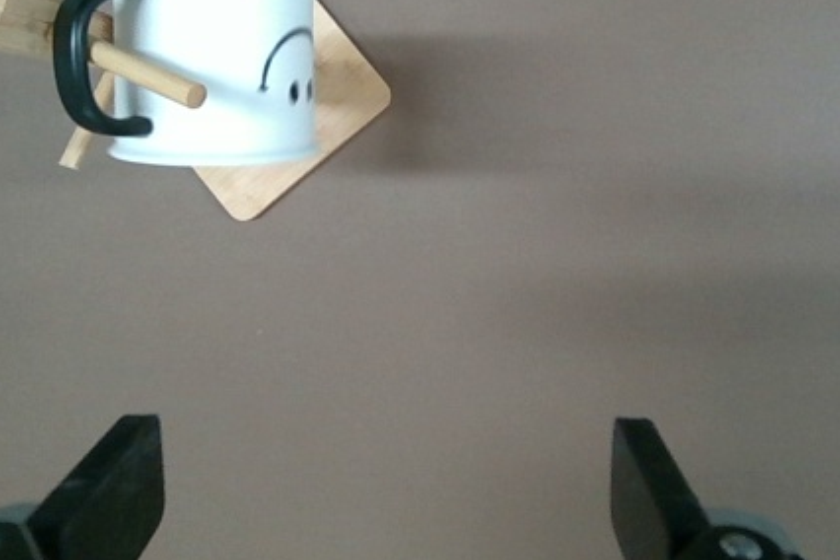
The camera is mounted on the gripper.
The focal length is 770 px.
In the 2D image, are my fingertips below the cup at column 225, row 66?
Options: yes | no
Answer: yes
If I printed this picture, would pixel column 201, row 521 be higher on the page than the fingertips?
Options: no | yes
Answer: no
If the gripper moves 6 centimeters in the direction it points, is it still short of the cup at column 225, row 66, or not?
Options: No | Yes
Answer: Yes
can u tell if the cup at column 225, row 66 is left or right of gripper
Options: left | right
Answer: left
